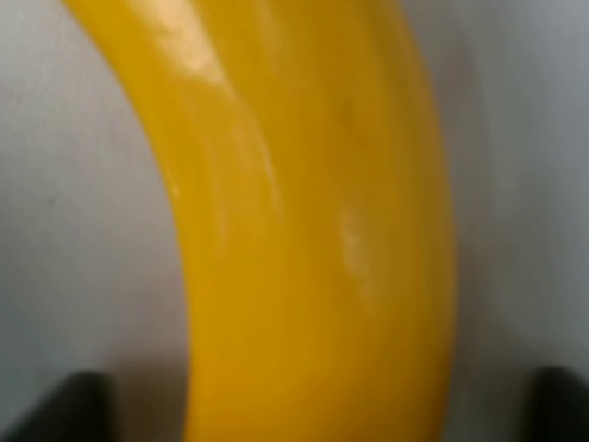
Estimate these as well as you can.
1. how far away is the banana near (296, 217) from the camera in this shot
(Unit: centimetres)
Relative to the camera, the banana near (296, 217) sits at a depth of 9.1 centimeters.
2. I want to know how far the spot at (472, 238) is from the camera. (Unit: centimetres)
From the lens, the spot at (472, 238) is about 12.5 centimeters away.
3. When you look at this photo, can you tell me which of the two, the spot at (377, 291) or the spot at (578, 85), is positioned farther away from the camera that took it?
Comparing the spot at (377, 291) with the spot at (578, 85), the object at greater depth is the spot at (578, 85).
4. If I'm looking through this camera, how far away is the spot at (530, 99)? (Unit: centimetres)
The z-distance from the camera to the spot at (530, 99) is 12.0 centimeters.
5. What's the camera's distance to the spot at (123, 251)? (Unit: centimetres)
From the lens, the spot at (123, 251) is about 12.9 centimeters away.
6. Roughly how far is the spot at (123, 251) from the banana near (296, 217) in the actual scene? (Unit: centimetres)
The banana near (296, 217) lies at a distance from the spot at (123, 251) of about 4.9 centimeters.
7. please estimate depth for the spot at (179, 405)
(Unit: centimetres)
From the lens, the spot at (179, 405) is about 13.5 centimeters away.
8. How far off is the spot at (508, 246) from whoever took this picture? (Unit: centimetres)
The estimated depth of the spot at (508, 246) from the camera is 12.5 centimeters.
